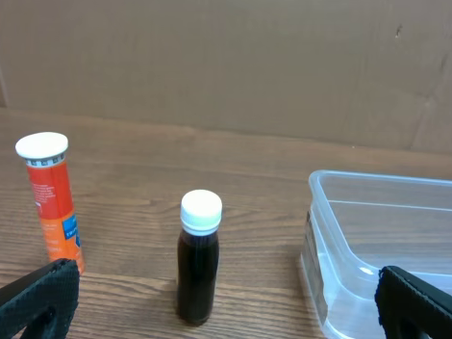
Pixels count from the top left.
(1) If the camera pans left, does the orange bottle at (x=40, y=146) leave the frame later or earlier than whatever is at the centre right now?
a. earlier
b. later
Solution: b.
(2) To push the orange bottle at (x=40, y=146) off the nearer of the photo's left and right edges, which side of it do I poke, left or right?
a. right
b. left
Solution: a.
